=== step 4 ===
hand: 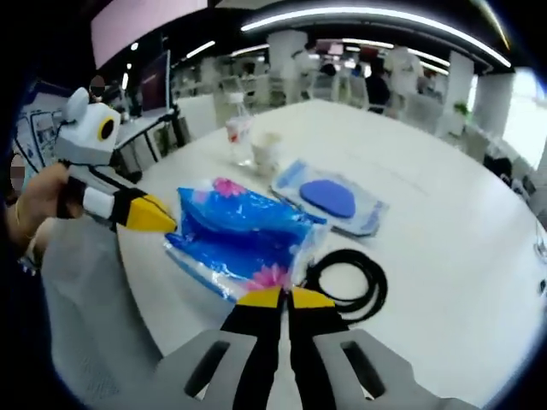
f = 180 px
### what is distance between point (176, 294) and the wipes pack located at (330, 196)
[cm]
30.2

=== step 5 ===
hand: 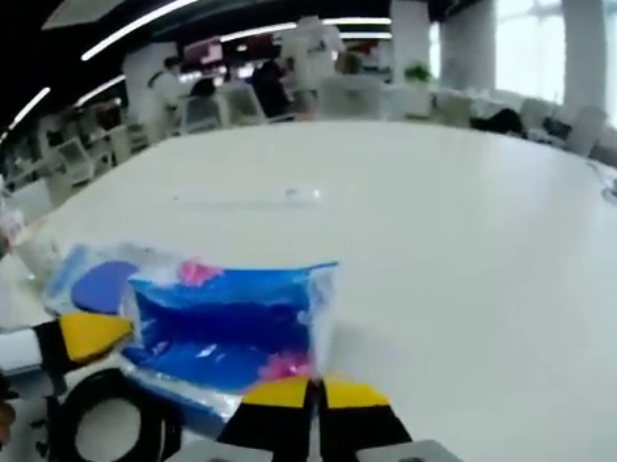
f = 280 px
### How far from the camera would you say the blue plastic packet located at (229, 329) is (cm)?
13.5

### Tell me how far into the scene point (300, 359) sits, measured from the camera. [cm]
12.2

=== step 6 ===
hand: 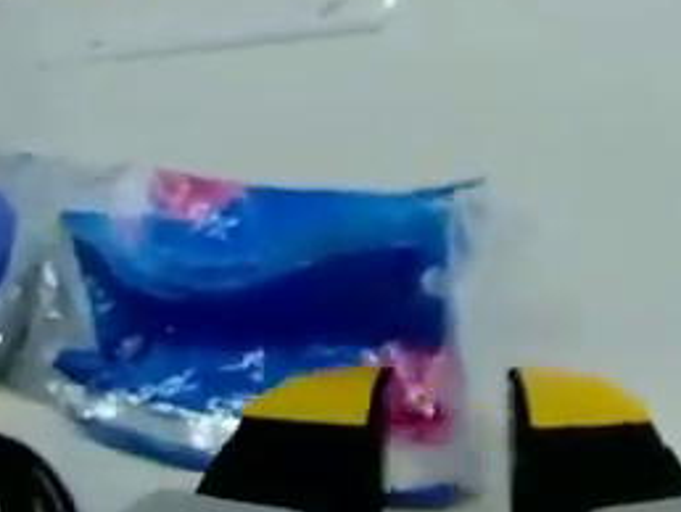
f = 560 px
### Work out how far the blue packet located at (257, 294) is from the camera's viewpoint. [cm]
15.2

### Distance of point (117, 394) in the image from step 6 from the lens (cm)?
16.4

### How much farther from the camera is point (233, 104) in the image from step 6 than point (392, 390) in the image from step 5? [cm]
13.4

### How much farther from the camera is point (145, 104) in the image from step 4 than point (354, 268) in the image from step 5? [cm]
30.4

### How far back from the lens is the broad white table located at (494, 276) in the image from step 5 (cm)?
21.2

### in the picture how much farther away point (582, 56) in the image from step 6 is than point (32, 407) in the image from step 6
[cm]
5.8

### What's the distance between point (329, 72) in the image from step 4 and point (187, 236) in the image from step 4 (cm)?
305.7

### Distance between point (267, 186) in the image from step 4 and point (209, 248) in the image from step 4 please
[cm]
24.5

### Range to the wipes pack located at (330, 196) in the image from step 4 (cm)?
31.9

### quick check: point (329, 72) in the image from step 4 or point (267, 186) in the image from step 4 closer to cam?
point (267, 186) in the image from step 4

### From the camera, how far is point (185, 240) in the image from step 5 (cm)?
31.1

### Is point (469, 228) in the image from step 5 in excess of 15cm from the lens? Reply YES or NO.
YES

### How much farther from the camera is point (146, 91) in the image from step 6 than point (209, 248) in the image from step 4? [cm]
17.2

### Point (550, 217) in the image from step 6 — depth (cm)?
17.6

